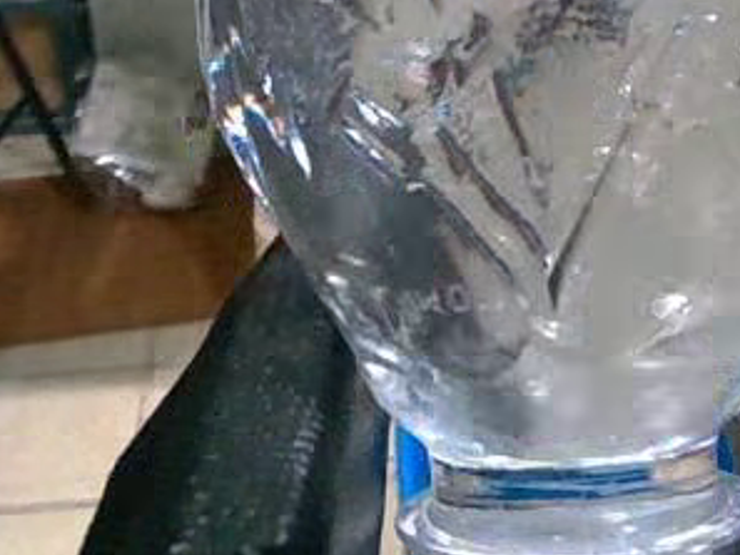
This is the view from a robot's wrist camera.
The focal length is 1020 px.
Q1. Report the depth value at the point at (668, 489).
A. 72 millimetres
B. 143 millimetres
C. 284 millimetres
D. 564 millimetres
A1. A. 72 millimetres

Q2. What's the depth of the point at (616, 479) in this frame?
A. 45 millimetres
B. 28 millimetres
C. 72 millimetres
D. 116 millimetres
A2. C. 72 millimetres

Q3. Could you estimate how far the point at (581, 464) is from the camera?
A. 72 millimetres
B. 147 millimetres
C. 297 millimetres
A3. A. 72 millimetres

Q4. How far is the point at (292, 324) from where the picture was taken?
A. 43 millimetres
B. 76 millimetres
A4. B. 76 millimetres

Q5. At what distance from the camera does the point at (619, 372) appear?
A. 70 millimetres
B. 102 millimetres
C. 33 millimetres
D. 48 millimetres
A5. A. 70 millimetres

